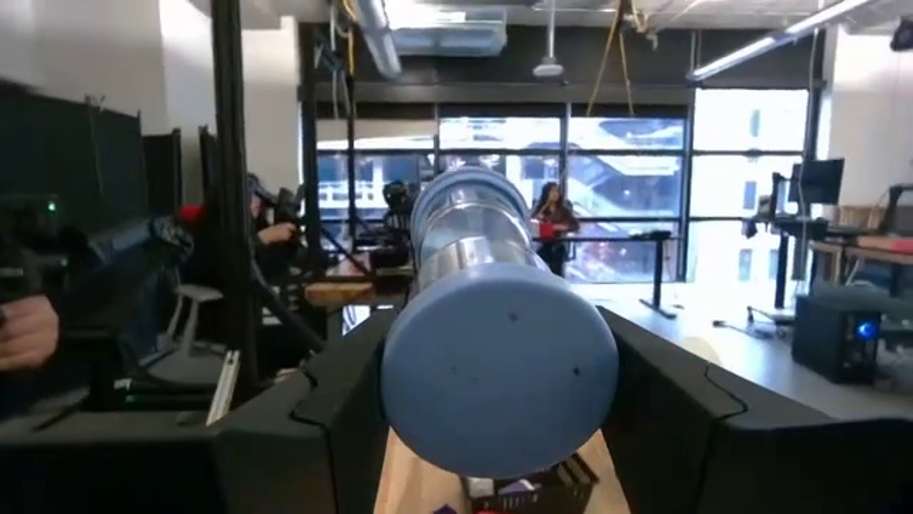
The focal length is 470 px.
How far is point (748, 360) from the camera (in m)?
3.115
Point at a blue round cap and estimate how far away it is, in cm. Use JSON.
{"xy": [500, 371], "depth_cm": 8.3}
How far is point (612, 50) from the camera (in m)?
4.334
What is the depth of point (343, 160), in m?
3.822
